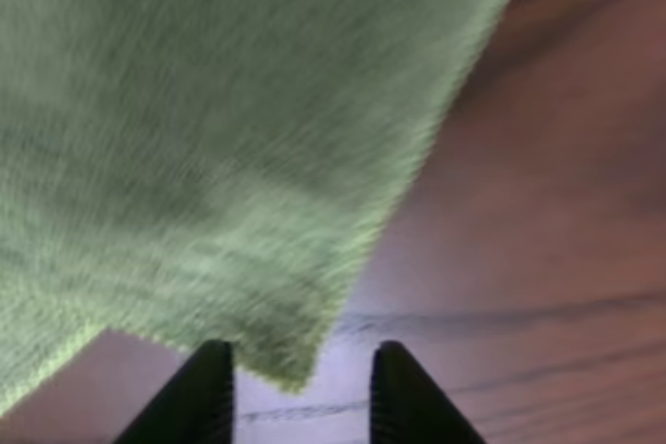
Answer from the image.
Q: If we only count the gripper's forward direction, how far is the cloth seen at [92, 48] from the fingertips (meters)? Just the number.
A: 0.04
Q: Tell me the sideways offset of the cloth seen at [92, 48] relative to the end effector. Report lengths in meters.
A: 0.04 to the left
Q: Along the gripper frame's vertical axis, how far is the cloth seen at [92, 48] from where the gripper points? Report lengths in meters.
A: 0.04 up
